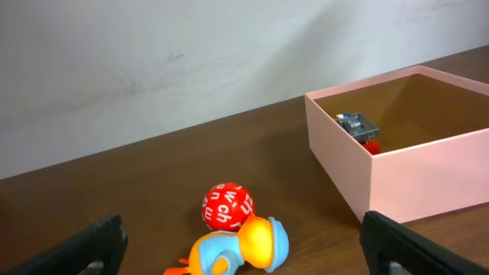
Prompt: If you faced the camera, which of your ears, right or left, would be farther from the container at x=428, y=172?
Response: right

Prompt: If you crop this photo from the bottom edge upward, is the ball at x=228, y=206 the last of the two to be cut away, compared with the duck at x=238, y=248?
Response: yes

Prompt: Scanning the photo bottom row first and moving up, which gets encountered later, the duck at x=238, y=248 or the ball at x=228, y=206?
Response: the ball

